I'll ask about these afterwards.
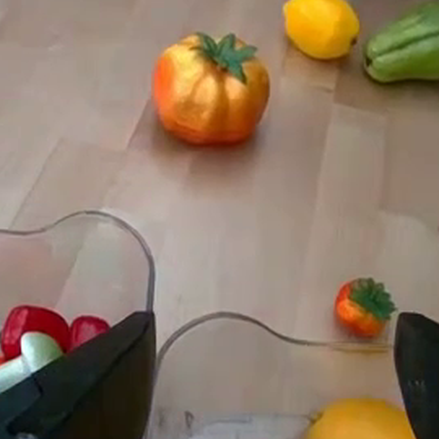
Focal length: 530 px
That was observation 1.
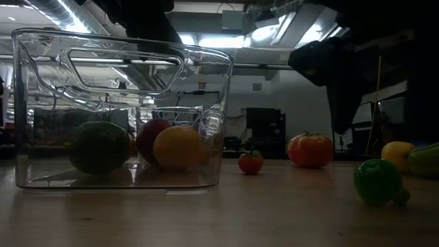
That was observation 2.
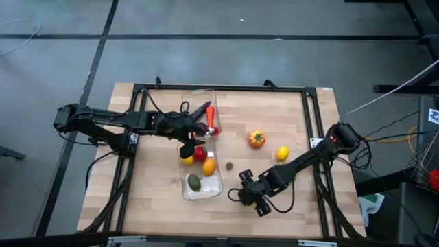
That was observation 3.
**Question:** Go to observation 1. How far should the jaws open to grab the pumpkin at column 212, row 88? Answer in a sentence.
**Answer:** It's about 7.9 cm across.

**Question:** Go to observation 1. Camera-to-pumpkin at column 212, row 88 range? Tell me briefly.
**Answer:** Roughly 34.2 cm.

